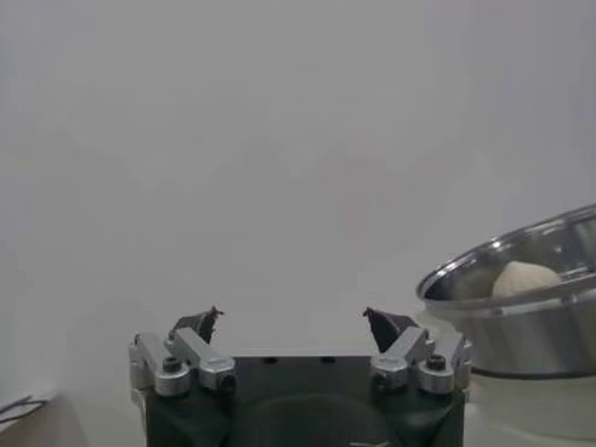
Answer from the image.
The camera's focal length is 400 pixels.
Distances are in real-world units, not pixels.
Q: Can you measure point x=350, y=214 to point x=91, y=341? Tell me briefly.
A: Looks like 504 millimeters.
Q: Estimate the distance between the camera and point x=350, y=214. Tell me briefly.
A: 693 millimeters or so.
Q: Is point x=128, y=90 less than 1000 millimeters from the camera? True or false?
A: True.
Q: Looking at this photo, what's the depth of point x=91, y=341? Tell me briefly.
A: I'd say 675 millimeters.
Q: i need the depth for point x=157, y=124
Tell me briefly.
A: Point x=157, y=124 sits about 671 millimeters away.
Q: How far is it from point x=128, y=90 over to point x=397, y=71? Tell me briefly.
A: Roughly 458 millimeters in a straight line.
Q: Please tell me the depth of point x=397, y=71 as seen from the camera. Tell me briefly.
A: I'd say 674 millimeters.
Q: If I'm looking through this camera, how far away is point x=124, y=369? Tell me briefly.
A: The depth is 679 millimeters.
